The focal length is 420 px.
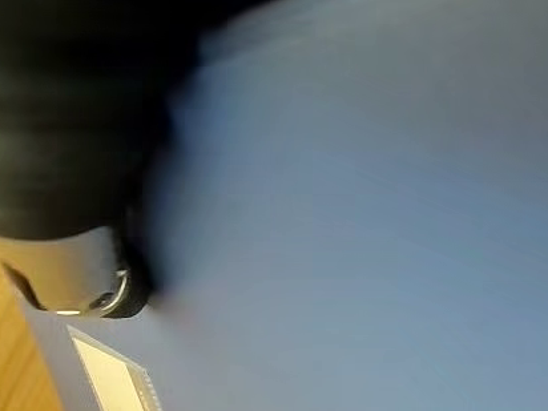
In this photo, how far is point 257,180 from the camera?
0.213 ft

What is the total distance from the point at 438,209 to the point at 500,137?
0.012 metres

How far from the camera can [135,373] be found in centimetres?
11.6

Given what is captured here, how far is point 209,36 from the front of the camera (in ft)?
0.240

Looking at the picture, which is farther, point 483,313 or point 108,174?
point 108,174

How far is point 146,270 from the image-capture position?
0.322 feet

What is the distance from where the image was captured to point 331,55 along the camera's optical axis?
0.063 meters

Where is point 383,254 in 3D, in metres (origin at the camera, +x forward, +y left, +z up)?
(0.063, -0.017, -0.008)

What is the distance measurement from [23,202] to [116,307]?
3.2cm

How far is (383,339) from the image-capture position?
6.9 cm

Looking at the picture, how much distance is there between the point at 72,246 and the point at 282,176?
0.196ft

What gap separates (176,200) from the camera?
9.0 centimetres

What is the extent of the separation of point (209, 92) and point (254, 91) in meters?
0.010

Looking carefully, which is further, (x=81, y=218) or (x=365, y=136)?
(x=81, y=218)

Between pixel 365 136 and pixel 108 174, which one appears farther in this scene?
pixel 108 174

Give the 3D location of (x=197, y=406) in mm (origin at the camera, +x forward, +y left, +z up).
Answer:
(102, 19, -50)

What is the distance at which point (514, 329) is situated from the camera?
0.058 metres

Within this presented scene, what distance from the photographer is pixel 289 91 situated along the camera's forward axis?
67mm

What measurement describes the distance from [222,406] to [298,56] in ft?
0.256

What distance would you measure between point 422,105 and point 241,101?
0.100 feet

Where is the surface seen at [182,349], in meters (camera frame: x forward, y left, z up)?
(0.097, 0.021, -0.034)
